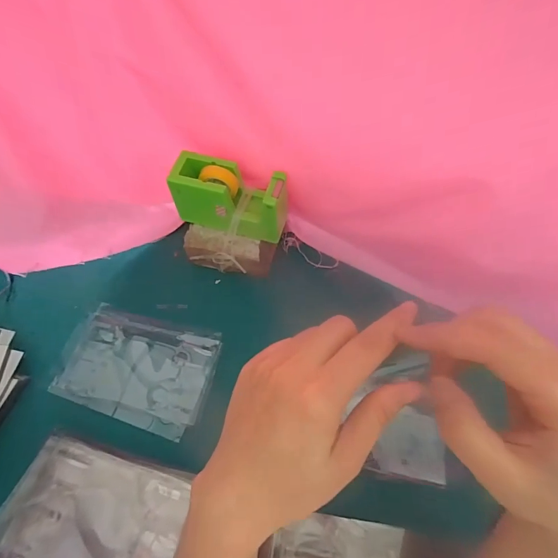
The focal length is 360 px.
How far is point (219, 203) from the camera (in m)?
0.390
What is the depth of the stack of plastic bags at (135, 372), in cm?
41.7
